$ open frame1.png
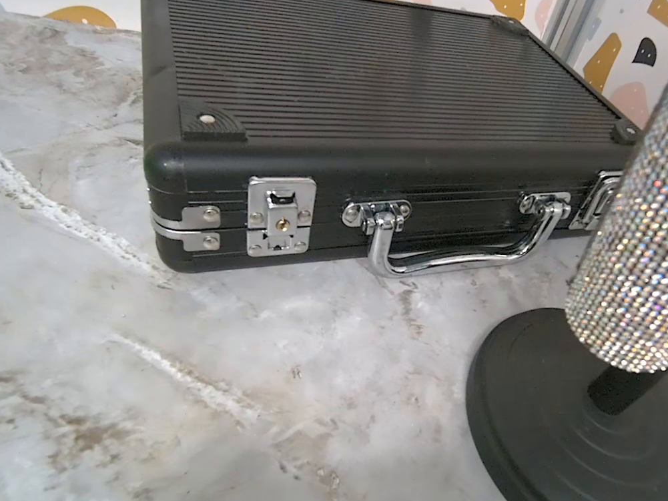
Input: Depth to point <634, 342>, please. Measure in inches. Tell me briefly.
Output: Depth: 4.6 inches.
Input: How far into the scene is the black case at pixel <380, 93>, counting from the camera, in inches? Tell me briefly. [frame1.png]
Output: Estimated at 9.7 inches.
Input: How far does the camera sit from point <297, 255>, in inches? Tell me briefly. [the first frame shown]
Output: The depth is 9.0 inches.
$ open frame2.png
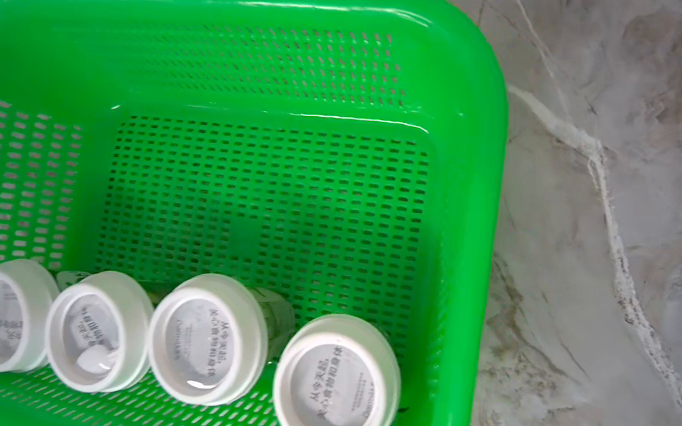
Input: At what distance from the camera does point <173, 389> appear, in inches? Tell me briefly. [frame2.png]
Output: It's about 9.6 inches away.
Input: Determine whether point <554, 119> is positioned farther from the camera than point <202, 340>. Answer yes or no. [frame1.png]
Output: Yes
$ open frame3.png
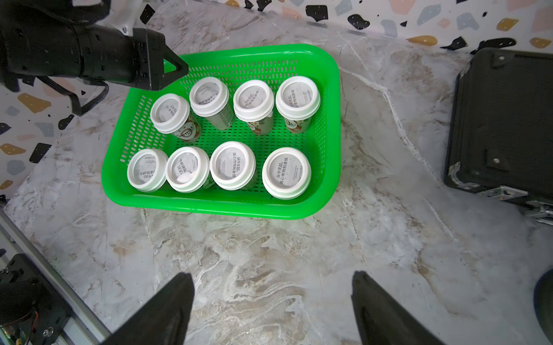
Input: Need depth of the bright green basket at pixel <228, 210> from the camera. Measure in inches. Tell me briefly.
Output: Roughly 10.1 inches.
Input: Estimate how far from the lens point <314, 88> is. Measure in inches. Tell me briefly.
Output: 12.1 inches or so.
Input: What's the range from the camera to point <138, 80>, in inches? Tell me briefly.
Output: I'd say 10.1 inches.
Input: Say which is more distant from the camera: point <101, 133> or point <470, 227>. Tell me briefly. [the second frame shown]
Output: Looks like point <101, 133>.
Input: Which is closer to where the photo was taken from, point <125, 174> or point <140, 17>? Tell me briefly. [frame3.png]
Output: That's point <125, 174>.
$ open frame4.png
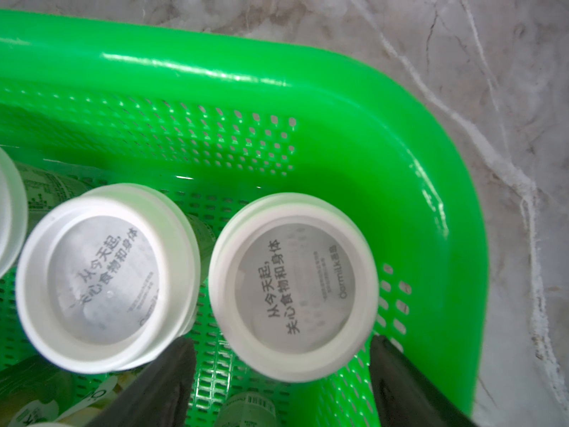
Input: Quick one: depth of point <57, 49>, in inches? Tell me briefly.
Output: 3.1 inches from the camera.
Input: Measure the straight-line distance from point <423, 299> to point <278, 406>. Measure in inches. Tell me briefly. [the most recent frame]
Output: Best guess: 5.8 inches.
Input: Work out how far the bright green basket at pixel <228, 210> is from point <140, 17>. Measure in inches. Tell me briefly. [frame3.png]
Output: Around 28.4 inches, point to point.
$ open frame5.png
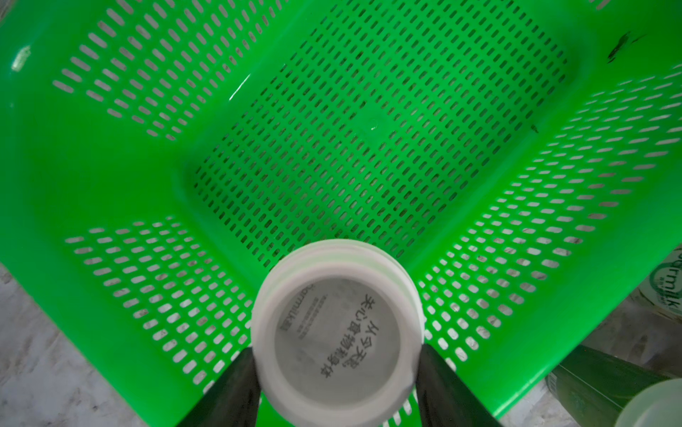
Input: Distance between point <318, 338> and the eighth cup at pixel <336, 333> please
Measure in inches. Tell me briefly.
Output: Roughly 0.3 inches in a straight line.
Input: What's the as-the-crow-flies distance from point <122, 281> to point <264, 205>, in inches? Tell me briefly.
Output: Somewhere around 3.8 inches.
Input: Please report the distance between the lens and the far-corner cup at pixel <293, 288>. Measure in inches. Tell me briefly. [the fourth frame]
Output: Estimated at 3.8 inches.
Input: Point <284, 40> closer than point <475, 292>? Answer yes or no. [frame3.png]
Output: No
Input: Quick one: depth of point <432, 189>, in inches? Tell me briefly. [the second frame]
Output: 11.2 inches.
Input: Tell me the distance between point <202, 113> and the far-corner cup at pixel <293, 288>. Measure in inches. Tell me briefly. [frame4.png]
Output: They're about 3.0 inches apart.
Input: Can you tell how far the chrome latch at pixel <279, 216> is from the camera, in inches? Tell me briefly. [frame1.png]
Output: The chrome latch at pixel <279, 216> sits about 8.0 inches away.
